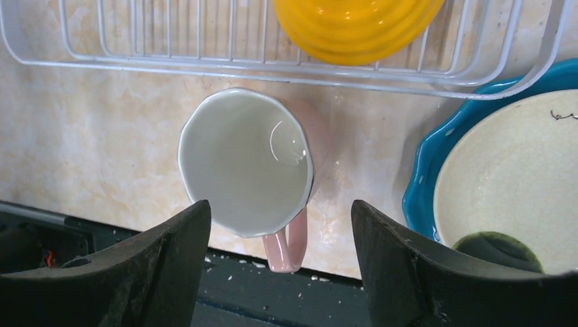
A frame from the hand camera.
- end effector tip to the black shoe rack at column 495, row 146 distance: No black shoe rack in view.
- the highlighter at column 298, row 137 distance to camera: Not in this picture.
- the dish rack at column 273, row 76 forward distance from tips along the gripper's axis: 15 centimetres.
